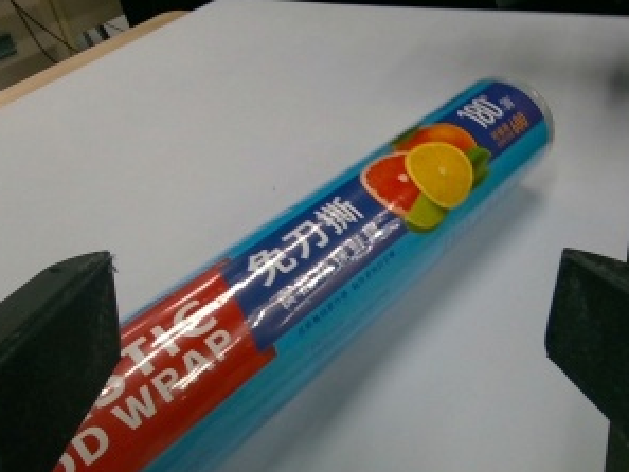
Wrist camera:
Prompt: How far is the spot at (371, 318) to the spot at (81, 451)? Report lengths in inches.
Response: 4.3 in

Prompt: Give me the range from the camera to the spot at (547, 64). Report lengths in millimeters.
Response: 391 mm

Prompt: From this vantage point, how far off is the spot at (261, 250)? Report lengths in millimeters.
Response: 165 mm

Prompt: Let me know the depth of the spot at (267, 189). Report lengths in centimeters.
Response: 28.4 cm

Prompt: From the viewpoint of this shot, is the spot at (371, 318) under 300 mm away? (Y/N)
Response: Y

